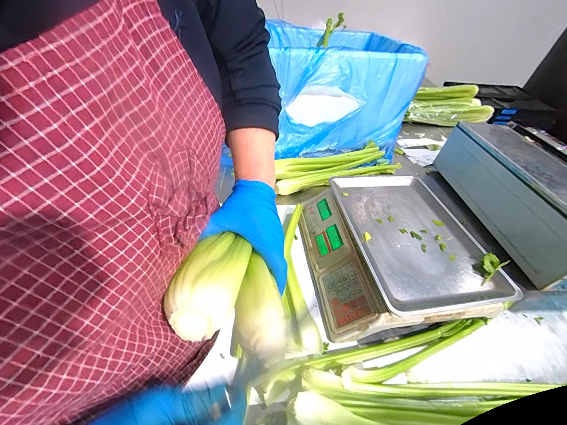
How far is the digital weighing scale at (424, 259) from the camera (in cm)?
53.2
